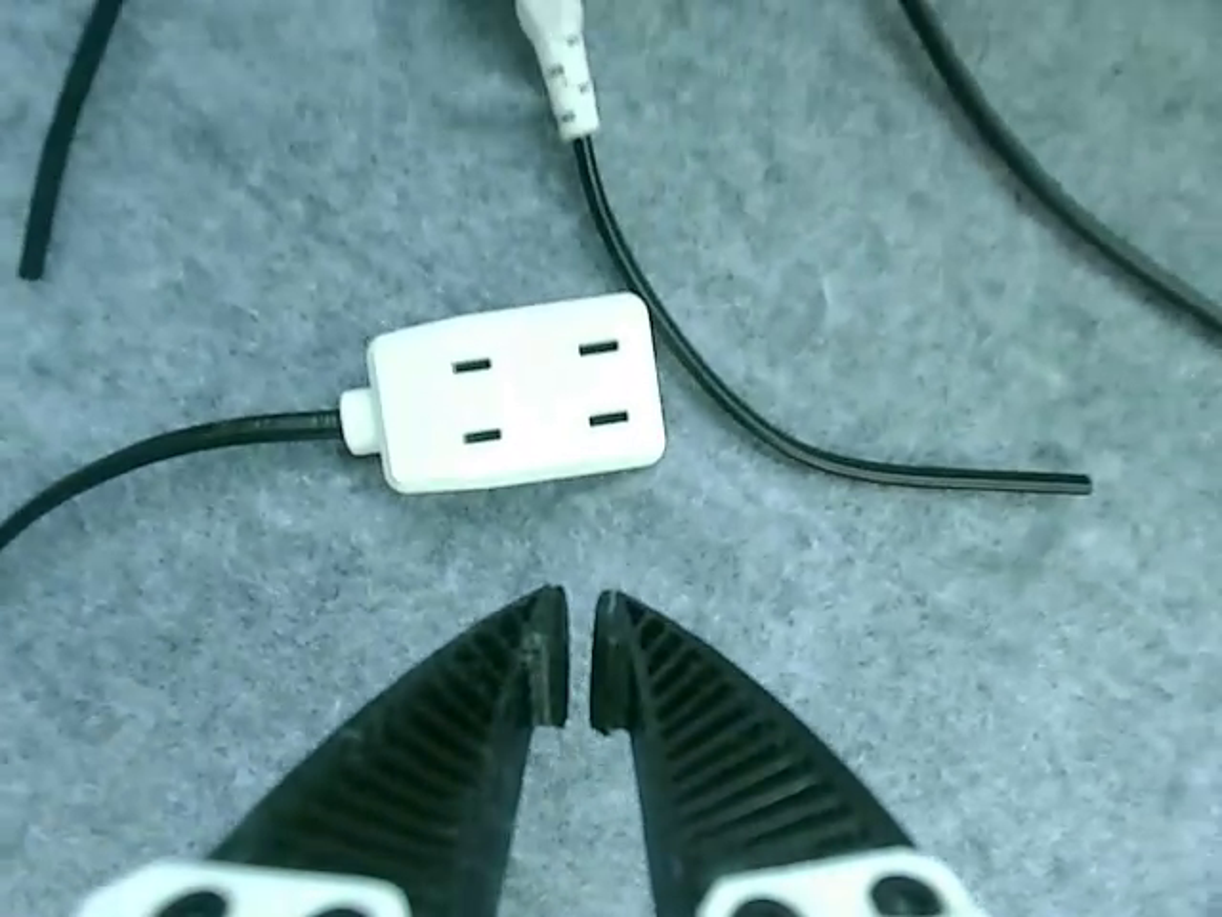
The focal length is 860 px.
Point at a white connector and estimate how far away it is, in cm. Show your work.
Position in the image: (531, 392)
Endpoints: (341, 420), (655, 377)
Apparent size = sqrt((655 - 341)**2 + (420 - 377)**2) = 317 px
Physical size ~ 5.8 cm
Depth = focal length * physical size / apparent size = 860 * 5.8 / 317 = 15.7 cm
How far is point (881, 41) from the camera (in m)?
0.163
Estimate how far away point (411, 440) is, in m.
0.152
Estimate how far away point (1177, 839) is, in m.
0.189
